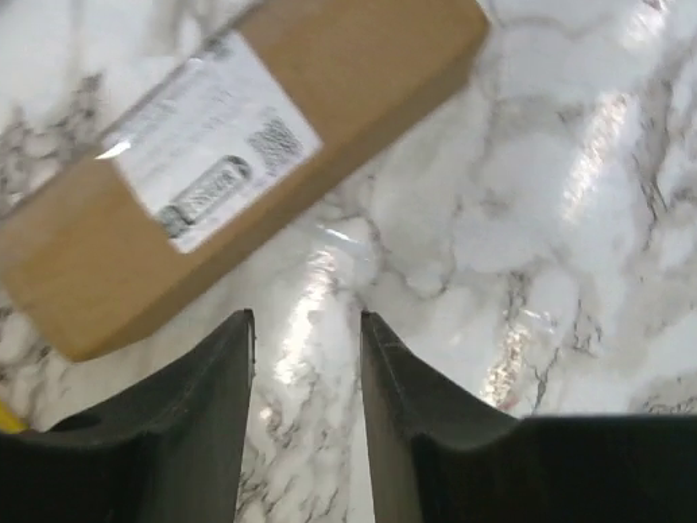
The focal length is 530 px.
What's the distance to the spot at column 259, row 109 from the camera position?
=> 21.8 cm.
What's the camera depth reading for the spot at column 37, row 281?
=> 23.0 cm.
How far do you reckon the spot at column 459, row 221 is from the spot at column 259, row 109?
=> 12.6 cm.
Camera distance of the spot at column 380, row 340?
=> 11.8 cm.
camera to the spot at column 459, row 221 distance pls
=> 28.8 cm.
Guess how far the spot at column 217, row 487 is from the lens.
=> 9.8 cm.
What's the z-distance of the spot at column 246, row 364 from the camera?
=> 13.3 cm.
please estimate depth for the spot at column 330, row 193
=> 29.3 cm.
